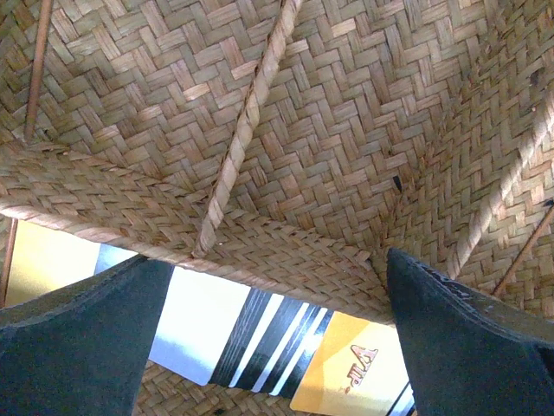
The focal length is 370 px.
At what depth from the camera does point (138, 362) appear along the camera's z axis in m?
0.121

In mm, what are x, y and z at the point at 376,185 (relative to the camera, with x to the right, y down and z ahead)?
(48, -11, 181)

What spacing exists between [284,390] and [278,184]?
0.384 ft

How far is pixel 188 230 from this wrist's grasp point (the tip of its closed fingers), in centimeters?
3.6

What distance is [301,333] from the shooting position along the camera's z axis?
0.637 feet

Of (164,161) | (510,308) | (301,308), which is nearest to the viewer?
(510,308)

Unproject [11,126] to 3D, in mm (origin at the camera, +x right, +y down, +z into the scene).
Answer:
(-102, -32, 148)

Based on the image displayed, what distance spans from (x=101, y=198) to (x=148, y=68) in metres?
0.058

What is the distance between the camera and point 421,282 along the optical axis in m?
0.106

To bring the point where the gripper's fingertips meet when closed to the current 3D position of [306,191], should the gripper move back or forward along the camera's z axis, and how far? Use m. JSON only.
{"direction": "forward", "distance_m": 0.030}

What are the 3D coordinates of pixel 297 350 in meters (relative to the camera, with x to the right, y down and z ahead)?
(0.011, 0.076, 0.198)

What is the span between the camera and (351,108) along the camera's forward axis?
0.166 m

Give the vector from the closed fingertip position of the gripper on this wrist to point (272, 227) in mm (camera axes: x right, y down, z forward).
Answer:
(-2, -9, 22)

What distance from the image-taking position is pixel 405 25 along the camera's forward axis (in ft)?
0.502

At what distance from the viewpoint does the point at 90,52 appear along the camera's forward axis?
14.9 centimetres

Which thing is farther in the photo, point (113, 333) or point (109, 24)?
point (109, 24)

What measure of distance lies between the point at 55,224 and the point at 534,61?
162 millimetres

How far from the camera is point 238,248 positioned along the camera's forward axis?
5.51 inches

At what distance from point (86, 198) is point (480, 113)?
149 mm

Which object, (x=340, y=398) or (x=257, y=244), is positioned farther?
(x=340, y=398)

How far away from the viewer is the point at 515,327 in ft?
0.231

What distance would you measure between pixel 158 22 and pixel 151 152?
52mm

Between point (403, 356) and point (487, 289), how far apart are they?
117 millimetres

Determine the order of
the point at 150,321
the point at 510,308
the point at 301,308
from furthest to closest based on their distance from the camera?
the point at 301,308, the point at 150,321, the point at 510,308

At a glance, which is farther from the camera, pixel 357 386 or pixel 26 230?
pixel 357 386

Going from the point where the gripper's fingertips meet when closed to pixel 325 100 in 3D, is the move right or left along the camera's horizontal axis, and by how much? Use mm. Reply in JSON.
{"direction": "right", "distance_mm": 21}

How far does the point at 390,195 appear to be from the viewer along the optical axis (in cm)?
18.3
